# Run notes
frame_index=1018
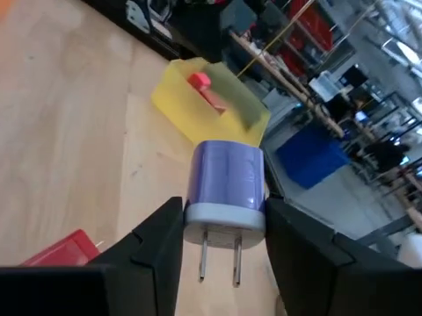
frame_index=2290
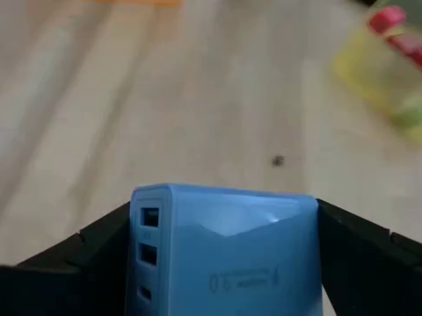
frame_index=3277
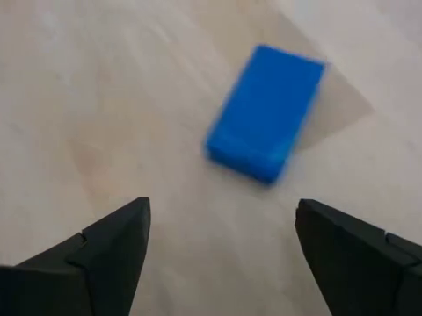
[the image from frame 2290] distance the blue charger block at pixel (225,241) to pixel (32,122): 202 millimeters
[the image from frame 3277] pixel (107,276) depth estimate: 67 millimeters
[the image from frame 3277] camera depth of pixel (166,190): 129 millimeters
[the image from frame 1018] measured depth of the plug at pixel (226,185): 98 millimeters
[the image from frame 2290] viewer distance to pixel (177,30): 314 millimeters
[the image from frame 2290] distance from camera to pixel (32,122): 210 millimeters
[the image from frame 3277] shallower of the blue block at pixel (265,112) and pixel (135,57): The blue block at pixel (265,112)
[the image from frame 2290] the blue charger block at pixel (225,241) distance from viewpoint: 75 millimeters
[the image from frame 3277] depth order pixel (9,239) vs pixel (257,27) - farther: Pixel (257,27)
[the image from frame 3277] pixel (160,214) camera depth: 125 millimeters
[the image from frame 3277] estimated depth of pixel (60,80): 155 millimeters
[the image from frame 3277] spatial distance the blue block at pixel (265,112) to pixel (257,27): 69 millimeters
